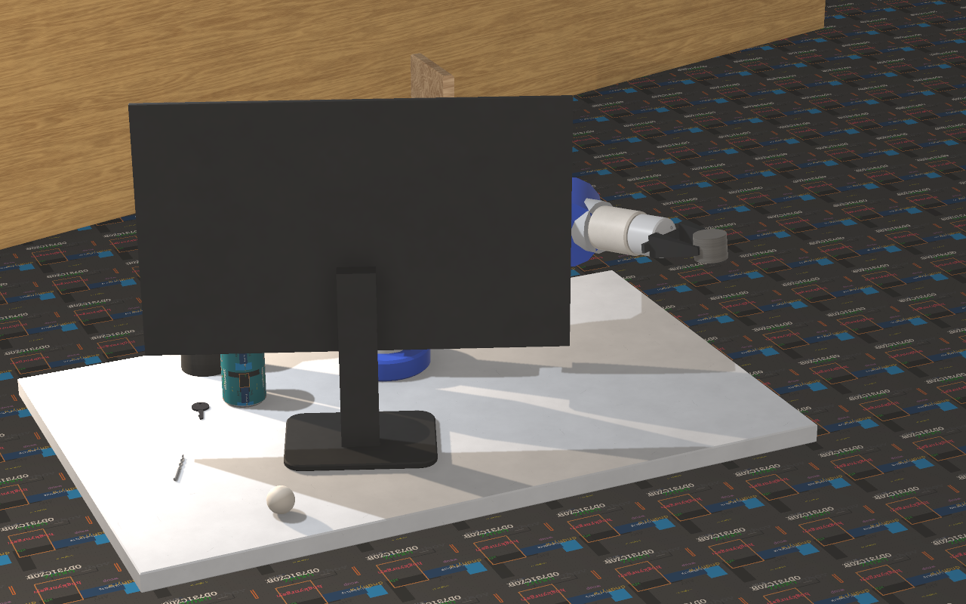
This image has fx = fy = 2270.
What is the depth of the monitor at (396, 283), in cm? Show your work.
True span ≈ 60.4 cm
Opposite edges: (140, 288), (570, 280)
Span in the image = sqrt((570 - 140)^2 + (288 - 280)^2) = 430 px
Distance from the camera = focal length * true span / span in the image = 2270 * 60.4 / 430 = 318.9 cm
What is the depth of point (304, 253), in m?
3.172
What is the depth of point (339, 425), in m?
3.329
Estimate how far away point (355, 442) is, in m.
3.263
